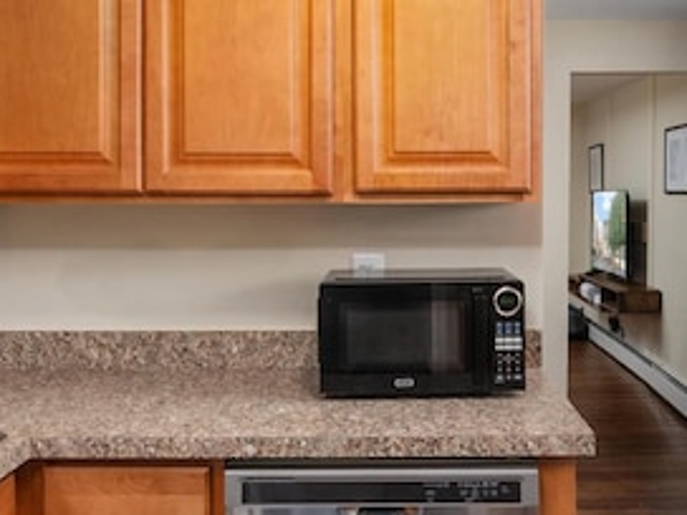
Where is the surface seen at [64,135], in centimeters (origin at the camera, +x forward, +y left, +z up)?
(262, 61, 26)

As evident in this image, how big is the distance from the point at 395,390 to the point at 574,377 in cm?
670

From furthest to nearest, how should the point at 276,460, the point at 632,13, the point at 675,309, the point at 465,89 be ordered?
the point at 675,309 → the point at 632,13 → the point at 465,89 → the point at 276,460

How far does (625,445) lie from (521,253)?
3.66 metres

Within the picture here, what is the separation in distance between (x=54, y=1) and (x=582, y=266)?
945 cm

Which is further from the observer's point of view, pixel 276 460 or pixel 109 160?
pixel 109 160

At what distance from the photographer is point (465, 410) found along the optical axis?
92.4 inches

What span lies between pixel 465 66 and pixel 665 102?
5560 mm

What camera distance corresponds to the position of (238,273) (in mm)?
2970

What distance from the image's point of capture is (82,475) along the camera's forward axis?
2.18 metres

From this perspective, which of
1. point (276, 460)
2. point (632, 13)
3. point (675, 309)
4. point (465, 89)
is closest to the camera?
point (276, 460)

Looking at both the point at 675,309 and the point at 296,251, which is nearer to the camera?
the point at 296,251

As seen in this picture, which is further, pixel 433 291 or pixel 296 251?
pixel 296 251

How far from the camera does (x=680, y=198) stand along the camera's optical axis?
7.41m

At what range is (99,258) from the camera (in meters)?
2.99

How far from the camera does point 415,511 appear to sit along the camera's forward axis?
83.6 inches

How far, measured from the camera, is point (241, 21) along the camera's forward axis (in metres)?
2.61

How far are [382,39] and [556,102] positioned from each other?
3.54 meters

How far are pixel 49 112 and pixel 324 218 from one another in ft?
2.36

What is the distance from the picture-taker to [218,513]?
85.3 inches

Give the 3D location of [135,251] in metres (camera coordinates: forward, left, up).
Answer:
(2.99, 0.52, 0.01)

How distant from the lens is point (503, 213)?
293 cm

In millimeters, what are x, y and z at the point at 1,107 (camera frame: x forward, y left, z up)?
(2625, 747, 325)
